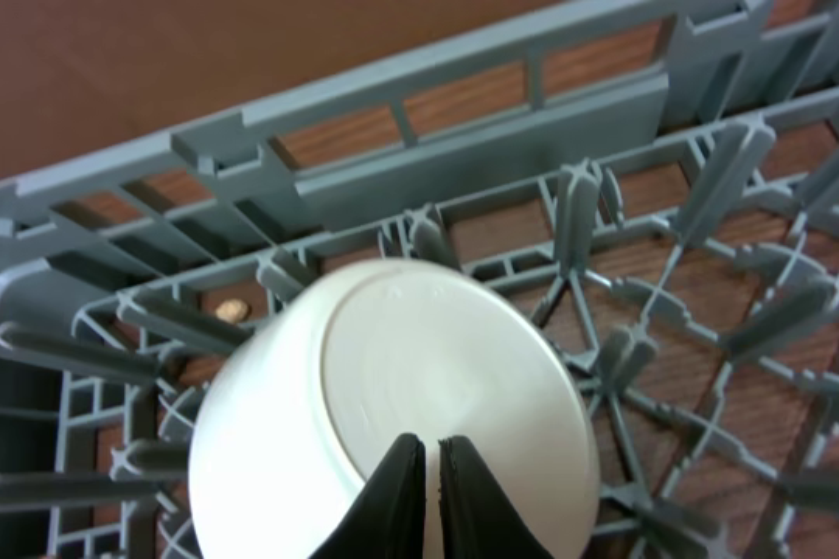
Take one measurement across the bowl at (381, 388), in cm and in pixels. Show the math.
Actual size ≈ 10.3 cm
Edges: (202, 408), (583, 408)
Size in the image = 583 - 202 = 381 px
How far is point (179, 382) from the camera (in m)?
0.252
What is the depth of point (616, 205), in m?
0.216
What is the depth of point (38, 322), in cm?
24.7
